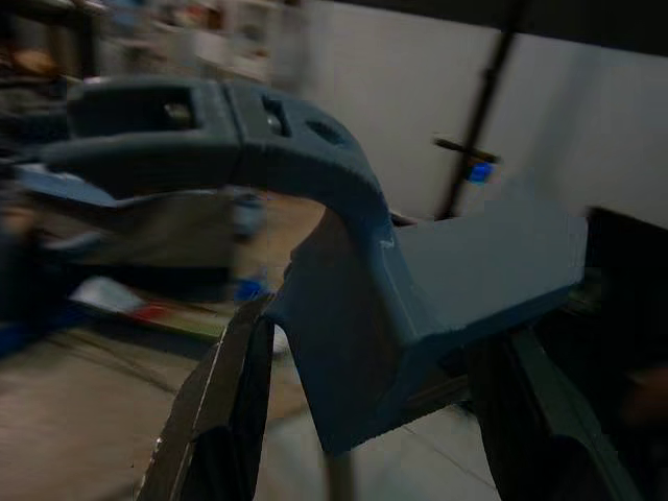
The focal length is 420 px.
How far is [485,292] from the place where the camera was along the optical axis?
0.239 feet

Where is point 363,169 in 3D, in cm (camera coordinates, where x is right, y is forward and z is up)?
(0.5, 6.3, 1.1)

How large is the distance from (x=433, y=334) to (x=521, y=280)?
0.081ft

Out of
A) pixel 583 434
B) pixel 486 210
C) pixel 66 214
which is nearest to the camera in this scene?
pixel 583 434

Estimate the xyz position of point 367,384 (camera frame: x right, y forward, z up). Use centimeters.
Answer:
(0.6, 7.4, -2.4)

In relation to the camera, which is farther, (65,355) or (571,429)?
(65,355)

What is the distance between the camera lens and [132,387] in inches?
12.57

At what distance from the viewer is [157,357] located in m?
0.342

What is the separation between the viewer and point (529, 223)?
0.306 feet

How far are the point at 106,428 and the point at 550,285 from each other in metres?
0.307

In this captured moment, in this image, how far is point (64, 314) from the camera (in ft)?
1.107

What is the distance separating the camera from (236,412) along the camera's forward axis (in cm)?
7.0

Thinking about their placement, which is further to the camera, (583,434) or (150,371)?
(150,371)

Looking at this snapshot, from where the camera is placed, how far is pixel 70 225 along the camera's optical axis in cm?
40.2

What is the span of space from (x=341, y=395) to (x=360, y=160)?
4.4 cm

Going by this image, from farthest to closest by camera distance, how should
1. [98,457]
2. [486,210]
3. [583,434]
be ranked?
[98,457], [486,210], [583,434]

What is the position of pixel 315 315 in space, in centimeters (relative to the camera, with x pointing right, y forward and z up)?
(-0.3, 8.4, -1.4)

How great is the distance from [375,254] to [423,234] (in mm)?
16

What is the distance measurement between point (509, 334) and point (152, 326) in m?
0.342

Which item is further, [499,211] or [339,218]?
[499,211]

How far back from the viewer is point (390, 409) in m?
0.075

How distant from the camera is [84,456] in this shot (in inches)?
10.48

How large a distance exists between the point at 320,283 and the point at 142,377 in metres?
0.301
